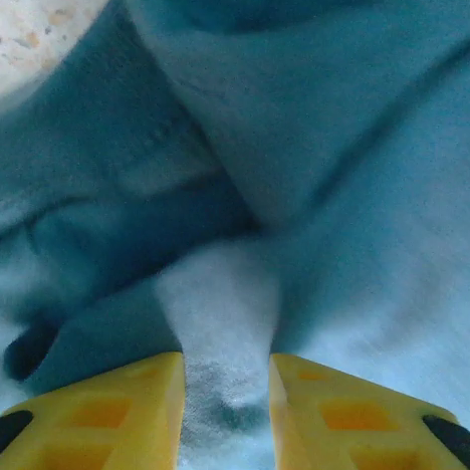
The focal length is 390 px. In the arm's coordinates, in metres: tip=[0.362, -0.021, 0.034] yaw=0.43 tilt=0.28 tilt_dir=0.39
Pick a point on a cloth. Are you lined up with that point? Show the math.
Cloth: at (81, 240)
Where the gripper would land: (225, 370)
Offset right in the image ≈ -0.028 m
Offset up in the image ≈ 0.035 m
Image right, in the arm's axes = (cos(yaw), sin(yaw)) = (cos(0.43), sin(0.43)) = (0.909, 0.417)
Image up, in the arm's axes = (-sin(yaw), cos(yaw)) = (-0.417, 0.909)
Move = offset right · image right + offset up · image up = -0.028 · (0.909, 0.417) + 0.035 · (-0.417, 0.909) = (-0.040, 0.020) m
Goal = tip + move = (0.362, -0.021) + (-0.040, 0.020) = (0.322, -0.001) m
Distance to move = √((-0.040)² + 0.020²) = 0.045 m
Lined up (within 0.02 m)? 0.045 ≥ 0.02, so no
